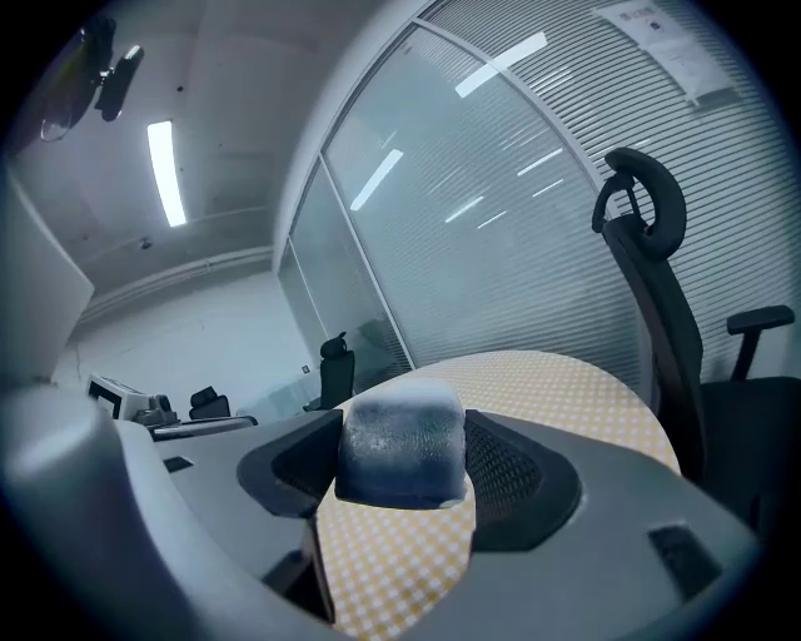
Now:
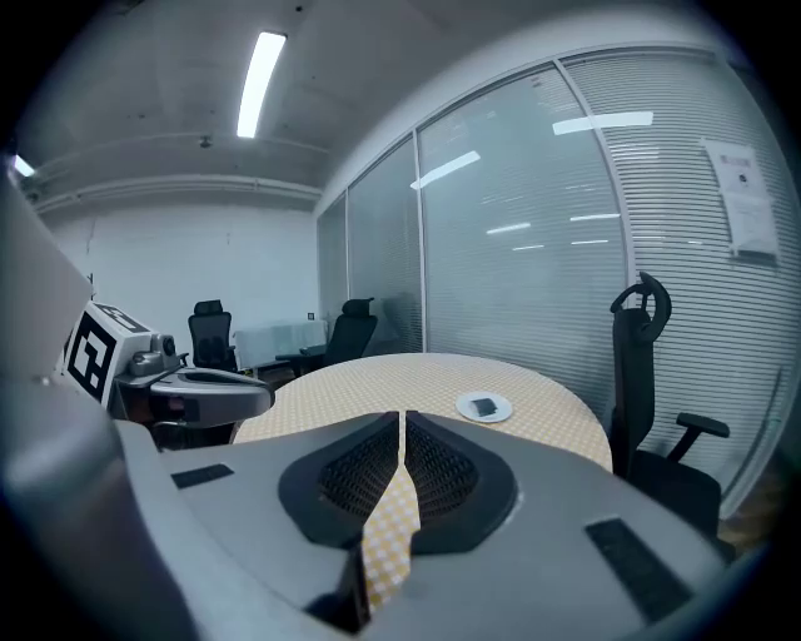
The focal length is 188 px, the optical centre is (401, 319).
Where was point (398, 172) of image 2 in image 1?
[322, 200]
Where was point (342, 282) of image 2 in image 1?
[318, 326]
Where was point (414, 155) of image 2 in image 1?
[328, 177]
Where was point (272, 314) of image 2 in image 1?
[268, 382]
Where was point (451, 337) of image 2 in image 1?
[434, 343]
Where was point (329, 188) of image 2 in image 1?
[277, 241]
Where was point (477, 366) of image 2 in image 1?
[464, 370]
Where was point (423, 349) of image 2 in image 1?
[412, 366]
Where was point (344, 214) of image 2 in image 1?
[295, 261]
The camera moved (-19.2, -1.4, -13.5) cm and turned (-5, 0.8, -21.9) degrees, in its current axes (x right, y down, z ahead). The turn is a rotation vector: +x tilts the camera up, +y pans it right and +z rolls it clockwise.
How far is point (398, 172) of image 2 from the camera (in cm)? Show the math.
In image 1: (322, 200)
Lens distortion: too large to triangulate
Depth ~ 128.7 cm
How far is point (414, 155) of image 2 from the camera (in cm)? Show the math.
In image 1: (328, 177)
Lens distortion: too large to triangulate
Depth ~ 114.1 cm
